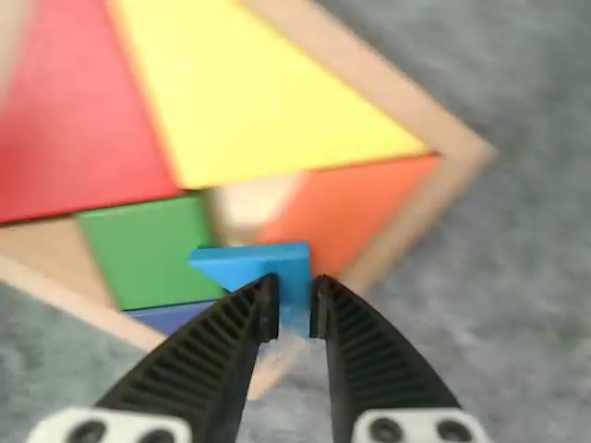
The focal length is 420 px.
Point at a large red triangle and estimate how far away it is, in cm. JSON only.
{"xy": [74, 139], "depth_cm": 11.4}
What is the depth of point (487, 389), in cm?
16.2
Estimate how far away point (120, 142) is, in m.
0.114
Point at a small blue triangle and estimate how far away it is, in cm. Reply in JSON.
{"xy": [254, 260], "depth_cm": 12.6}
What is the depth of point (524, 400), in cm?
16.4
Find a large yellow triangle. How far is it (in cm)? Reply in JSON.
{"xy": [250, 91], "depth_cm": 10.7}
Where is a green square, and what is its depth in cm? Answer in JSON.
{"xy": [148, 250], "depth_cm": 12.9}
